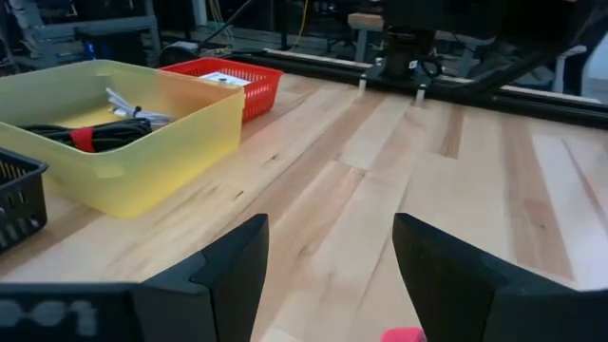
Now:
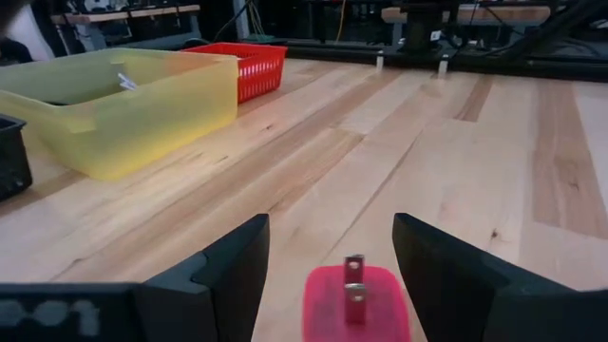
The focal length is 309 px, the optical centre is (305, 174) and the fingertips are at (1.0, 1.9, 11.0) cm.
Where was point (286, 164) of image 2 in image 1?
[302, 202]
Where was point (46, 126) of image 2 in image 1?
[64, 167]
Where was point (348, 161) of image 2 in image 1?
[357, 199]
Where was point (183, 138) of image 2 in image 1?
[194, 169]
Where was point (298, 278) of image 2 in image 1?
[339, 325]
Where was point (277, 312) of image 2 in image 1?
out of view
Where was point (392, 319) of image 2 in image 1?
out of view
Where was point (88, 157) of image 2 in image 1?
[106, 195]
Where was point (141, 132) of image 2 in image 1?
[160, 170]
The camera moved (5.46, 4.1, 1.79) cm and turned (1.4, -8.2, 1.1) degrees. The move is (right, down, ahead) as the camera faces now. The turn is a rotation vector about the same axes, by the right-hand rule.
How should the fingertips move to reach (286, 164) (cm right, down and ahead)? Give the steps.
Match in image 1: (302, 202)
Lens distortion: small
Corrected for the turn = (302, 202) rotated by (-1.4, 8.2, -1.1) degrees = (347, 210)
Disparity in x = 347 − 286 = 61 px
Pixels from centre = 347 − 305 = 42 px
Depth = (focal length × move right − pixels from centre × move ahead) / disparity = (309 × 5.46 − 42 × 1.79) / 61 = (1687.14 − 75.18) / 61 = 1611.96 / 61 = 26.4 cm
Right of the camera = (x − centre x) × depth / focal length = (286 − 305) × 26.4 / 309 = -1.6 cm
Down from the camera = (y − centre y) × depth / focal length = (164 − 174) × 26.4 / 309 = -0.9 cm
Offset = (right, down, depth) − fingertips = (-1.6, -0.9, 26.4) − (1.0, 1.9, 11.0) = (-2.6, -2.8, 15.4) cm
Between the fingers? no
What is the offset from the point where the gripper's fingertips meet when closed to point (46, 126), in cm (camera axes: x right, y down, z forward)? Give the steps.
Match in image 1: (64, 167)
Lens distortion: small
Corrected for the turn = (64, 167) rotated by (-1.4, 8.2, -1.1) degrees = (128, 179)
Disparity in x = 128 − 46 = 82 px
Pixels from centre = 128 − 305 = -177 px
Depth = (focal length × move right − pixels from centre × move ahead) / disparity = (309 × 5.46 − (-177) × 1.79) / 82 = (1687.14 − (-316.83)) / 82 = 2003.97 / 82 = 24.4 cm
Right of the camera ≈ -20.8 cm
Down from the camera ≈ -3.8 cm
Offset = (right, down, depth) − fingertips = (-20.8, -3.8, 24.4) − (1.0, 1.9, 11.0) = (-21.8, -5.7, 13.4) cm
Between the fingers? no
